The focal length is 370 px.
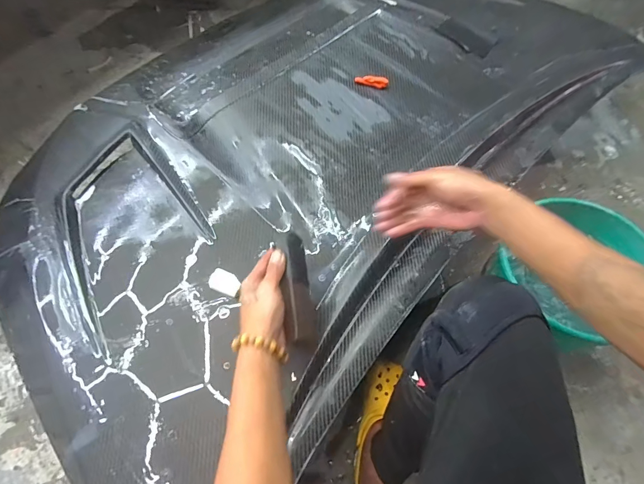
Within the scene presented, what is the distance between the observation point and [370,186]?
0.658m

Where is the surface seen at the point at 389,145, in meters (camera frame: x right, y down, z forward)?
(0.127, -0.182, 0.701)

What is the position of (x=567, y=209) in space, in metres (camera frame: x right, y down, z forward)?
(0.468, -0.061, 0.707)

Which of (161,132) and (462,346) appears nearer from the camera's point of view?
(462,346)

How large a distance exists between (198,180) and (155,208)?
89 millimetres

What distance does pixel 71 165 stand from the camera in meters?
0.731

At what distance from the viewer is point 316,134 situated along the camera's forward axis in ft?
2.252

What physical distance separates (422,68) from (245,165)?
1.443ft

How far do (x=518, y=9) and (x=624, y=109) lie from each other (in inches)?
18.81

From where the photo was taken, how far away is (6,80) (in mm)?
1335

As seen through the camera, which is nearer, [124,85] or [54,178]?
[54,178]

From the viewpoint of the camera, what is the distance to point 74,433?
495 millimetres

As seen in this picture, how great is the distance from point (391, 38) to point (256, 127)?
1.263ft

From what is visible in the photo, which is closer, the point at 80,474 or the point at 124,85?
the point at 80,474

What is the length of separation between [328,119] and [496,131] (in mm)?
329

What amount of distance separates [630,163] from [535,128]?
523 millimetres

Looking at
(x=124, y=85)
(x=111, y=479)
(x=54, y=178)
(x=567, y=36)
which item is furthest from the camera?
(x=567, y=36)

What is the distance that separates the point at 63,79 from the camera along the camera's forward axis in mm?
1319

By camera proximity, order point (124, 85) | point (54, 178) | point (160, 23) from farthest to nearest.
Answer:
point (160, 23), point (124, 85), point (54, 178)

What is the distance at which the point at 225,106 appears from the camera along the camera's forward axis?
2.356 feet

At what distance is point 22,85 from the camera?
132.0 centimetres

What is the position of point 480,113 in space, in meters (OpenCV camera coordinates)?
(0.321, -0.260, 0.751)

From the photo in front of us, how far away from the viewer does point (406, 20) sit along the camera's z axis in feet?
2.844
